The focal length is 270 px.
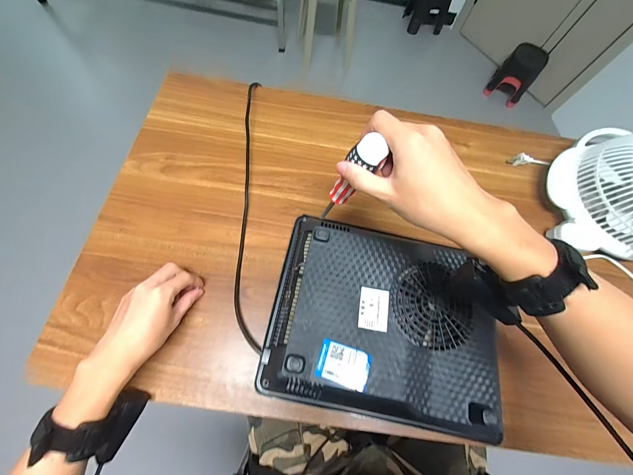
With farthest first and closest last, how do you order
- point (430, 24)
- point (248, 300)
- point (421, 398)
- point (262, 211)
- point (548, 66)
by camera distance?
point (430, 24) > point (548, 66) > point (262, 211) > point (248, 300) > point (421, 398)

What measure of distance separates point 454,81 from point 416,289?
2165 millimetres

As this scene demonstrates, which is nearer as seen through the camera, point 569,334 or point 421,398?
point 569,334

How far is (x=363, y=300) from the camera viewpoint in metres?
0.38

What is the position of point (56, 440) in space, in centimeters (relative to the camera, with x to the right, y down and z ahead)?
(-25.1, 19.7, 26.1)

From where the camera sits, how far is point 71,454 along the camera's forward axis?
264 mm

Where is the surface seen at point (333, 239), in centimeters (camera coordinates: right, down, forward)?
(2.6, 0.4, 41.0)

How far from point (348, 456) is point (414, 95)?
2.39m

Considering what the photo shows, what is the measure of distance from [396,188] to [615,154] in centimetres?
52.5

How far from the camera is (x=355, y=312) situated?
0.38 metres

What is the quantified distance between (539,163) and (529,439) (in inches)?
19.52

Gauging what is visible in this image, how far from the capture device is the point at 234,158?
0.52 m

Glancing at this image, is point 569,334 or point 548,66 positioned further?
point 548,66

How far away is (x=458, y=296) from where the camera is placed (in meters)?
0.39

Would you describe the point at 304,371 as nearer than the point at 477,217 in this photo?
No

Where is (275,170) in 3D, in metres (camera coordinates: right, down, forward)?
(-0.078, -0.127, 0.513)

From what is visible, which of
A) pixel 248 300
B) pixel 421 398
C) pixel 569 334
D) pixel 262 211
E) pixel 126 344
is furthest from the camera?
pixel 262 211

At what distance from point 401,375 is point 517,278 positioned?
200 millimetres

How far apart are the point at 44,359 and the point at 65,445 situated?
0.520 ft

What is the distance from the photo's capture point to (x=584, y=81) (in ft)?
5.41

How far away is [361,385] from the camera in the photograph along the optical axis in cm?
33.9

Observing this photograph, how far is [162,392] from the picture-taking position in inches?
14.43

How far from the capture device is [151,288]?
0.34 metres
